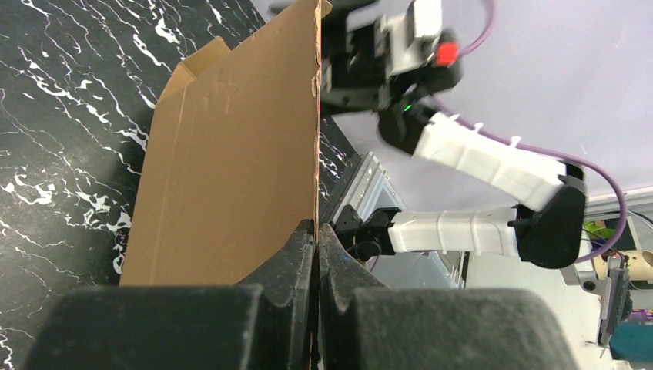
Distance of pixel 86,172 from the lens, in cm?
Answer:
39.6 centimeters.
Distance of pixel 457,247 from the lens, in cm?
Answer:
51.5 centimeters.
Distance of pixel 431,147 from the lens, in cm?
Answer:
44.1 centimeters.
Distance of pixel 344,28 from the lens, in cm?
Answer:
39.0 centimeters.
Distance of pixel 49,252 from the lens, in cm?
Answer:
35.2 centimeters.
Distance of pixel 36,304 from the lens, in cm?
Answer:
33.5 centimeters.
